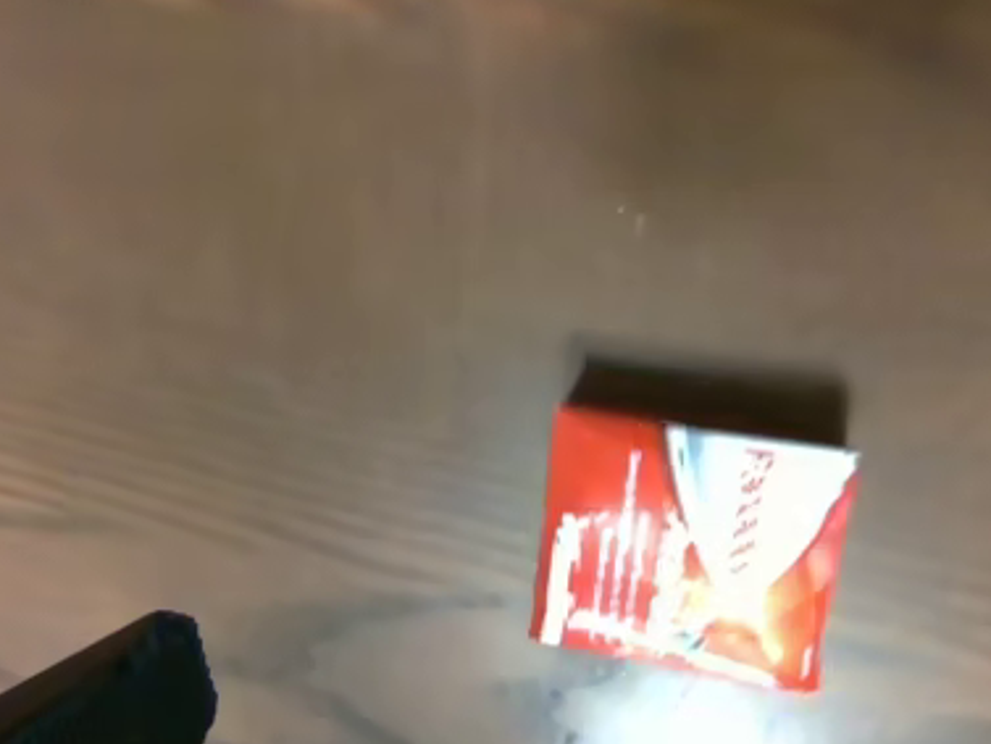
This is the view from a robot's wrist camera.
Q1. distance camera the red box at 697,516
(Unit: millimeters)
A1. 240 millimeters

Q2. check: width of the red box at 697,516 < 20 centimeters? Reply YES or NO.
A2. YES

